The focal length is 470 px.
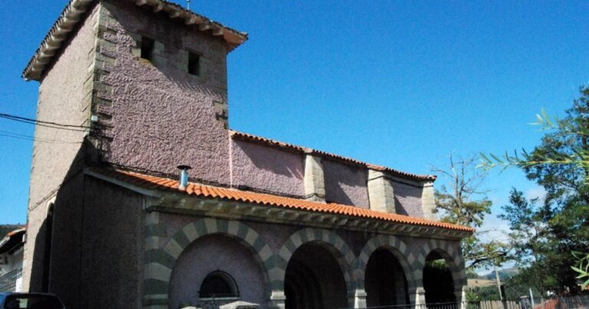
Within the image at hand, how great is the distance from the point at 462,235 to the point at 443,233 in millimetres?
1130

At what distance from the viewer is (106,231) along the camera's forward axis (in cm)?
954

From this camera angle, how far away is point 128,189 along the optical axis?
909cm

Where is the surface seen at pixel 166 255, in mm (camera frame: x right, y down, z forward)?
(-2322, 1830, 8523)

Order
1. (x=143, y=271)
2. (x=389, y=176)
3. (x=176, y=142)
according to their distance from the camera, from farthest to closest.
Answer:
(x=389, y=176)
(x=176, y=142)
(x=143, y=271)

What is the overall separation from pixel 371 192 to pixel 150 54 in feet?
28.4

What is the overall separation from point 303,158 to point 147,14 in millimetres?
6132

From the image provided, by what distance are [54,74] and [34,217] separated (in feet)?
13.8

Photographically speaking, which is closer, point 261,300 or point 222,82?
point 261,300

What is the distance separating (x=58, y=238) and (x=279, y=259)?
219 inches

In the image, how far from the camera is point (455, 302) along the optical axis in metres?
14.6

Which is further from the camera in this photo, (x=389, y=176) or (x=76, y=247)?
(x=389, y=176)

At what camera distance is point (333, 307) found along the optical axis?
547 inches

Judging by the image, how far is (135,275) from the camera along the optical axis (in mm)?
8477

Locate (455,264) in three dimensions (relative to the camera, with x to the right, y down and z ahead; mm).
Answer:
(5201, 3558, 15195)

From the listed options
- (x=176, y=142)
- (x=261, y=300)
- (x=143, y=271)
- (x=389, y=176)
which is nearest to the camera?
(x=143, y=271)

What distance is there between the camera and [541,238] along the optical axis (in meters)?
21.0

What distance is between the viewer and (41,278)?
12.1 m

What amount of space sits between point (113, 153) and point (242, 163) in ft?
11.9

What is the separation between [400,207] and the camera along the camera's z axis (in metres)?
17.4

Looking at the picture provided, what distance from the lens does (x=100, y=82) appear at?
1114 centimetres

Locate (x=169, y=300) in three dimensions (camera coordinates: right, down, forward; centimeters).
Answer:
(-230, 269, 866)

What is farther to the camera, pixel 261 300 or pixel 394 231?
pixel 394 231
